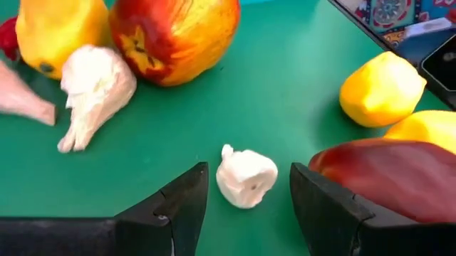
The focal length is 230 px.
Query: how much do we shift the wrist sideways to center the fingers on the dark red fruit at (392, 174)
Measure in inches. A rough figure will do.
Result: 2 inches to the right
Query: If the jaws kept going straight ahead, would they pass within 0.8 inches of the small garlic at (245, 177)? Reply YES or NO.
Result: YES
